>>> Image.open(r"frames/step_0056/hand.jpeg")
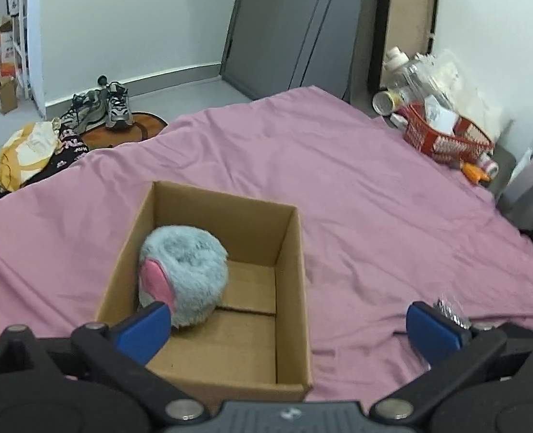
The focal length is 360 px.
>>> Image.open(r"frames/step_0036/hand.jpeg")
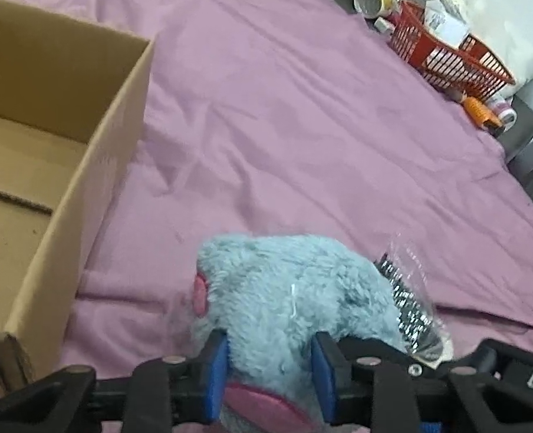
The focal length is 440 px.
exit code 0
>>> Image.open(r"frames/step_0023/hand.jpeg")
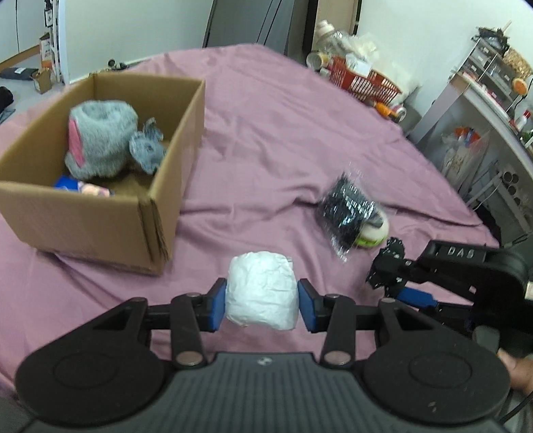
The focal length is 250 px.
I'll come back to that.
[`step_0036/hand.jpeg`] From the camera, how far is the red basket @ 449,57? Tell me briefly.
Approximately 57.1 centimetres.
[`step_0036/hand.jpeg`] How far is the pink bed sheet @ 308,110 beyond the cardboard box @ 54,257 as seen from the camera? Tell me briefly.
Roughly 26.3 centimetres farther from the camera.
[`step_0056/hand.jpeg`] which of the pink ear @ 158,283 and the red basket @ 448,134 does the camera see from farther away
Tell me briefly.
The red basket is deeper.
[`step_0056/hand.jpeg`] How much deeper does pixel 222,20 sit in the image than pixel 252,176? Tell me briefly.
Approximately 99.2 centimetres.
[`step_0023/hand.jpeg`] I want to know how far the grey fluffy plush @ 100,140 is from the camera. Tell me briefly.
That's 19.2 centimetres.
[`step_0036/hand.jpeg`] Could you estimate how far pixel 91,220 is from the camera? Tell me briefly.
Depth: 20.0 centimetres.
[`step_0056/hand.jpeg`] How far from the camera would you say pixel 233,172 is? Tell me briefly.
Close to 51.4 centimetres.
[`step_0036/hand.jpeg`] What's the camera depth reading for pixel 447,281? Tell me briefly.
Roughly 32.7 centimetres.
